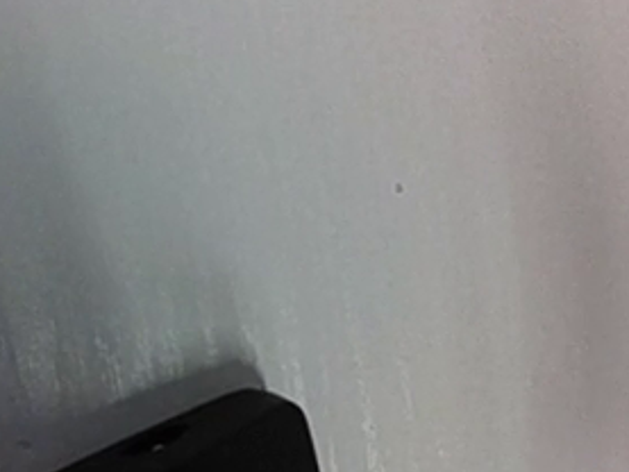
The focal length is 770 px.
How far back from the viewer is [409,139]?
0.12 metres

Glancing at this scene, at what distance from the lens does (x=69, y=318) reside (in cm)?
9.0

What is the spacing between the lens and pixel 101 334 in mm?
92

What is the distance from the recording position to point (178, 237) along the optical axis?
97 mm

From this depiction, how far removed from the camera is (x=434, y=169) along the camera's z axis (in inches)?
4.67

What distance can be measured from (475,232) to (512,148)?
16 millimetres

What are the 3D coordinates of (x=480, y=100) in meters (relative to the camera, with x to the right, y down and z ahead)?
(0.027, -0.022, 0.123)

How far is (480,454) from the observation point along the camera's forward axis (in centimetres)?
12.7

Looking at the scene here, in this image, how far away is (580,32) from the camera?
5.41 inches

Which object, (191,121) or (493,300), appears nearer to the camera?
(191,121)

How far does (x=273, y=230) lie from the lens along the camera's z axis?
0.10 m

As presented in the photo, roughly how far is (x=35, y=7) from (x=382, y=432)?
3.06 inches

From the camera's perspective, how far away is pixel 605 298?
143 millimetres

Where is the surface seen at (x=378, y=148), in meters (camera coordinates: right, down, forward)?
(0.009, -0.013, 0.113)

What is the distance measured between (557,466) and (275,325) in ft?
0.23

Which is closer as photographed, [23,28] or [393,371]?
[23,28]

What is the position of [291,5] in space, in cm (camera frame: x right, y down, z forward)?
(-0.3, -3.2, 10.5)

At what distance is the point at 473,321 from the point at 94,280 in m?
0.06

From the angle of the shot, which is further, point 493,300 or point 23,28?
point 493,300

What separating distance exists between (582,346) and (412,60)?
63mm
